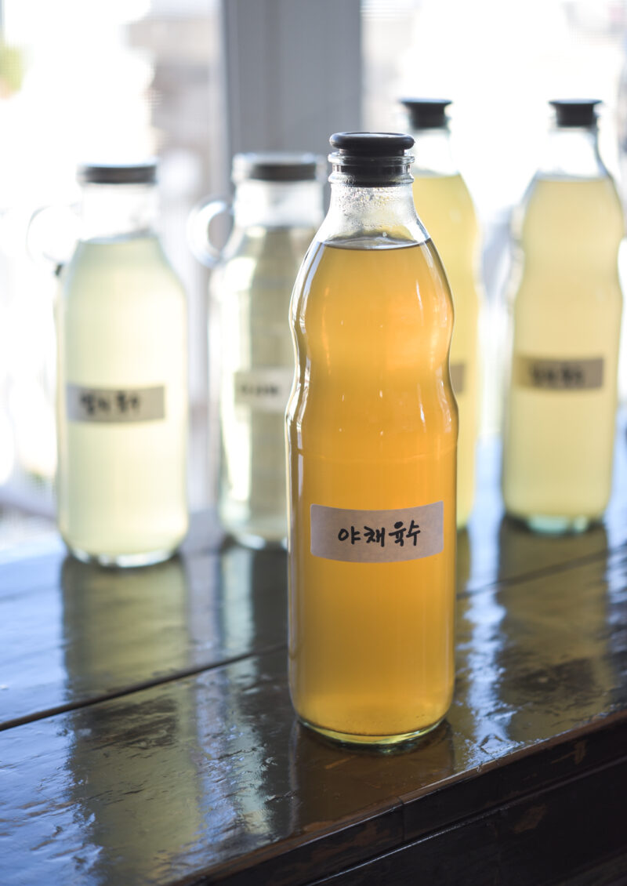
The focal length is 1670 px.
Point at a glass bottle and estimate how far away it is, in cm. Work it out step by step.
Pixel: (371, 461)
Endpoints: (371, 133), (375, 744)
Span in pixels = √((375 - 371)² + (744 - 133)²) = 611 px
Actual span ≈ 30.0 cm
Depth = focal length · actual span / span in pixels = 1670 · 30.0 / 611 = 82.0 cm
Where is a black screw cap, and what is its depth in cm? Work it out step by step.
Pixel: (576, 110)
Endpoints: (556, 111), (596, 110)
Span in pixels = √((596 - 556)² + (111 - 110)²) = 40 px
Actual span ≈ 2.6 cm
Depth = focal length · actual span / span in pixels = 1670 · 2.6 / 40 = 108.5 cm
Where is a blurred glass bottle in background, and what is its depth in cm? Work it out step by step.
Pixel: (458, 268)
Endpoints: (430, 98), (465, 520)
Span in pixels = √((465 - 430)² + (520 - 98)²) = 423 px
Actual span ≈ 27.4 cm
Depth = focal length · actual span / span in pixels = 1670 · 27.4 / 423 = 108.2 cm
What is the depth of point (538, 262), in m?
1.101
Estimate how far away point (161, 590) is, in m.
1.060
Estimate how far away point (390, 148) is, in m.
0.788
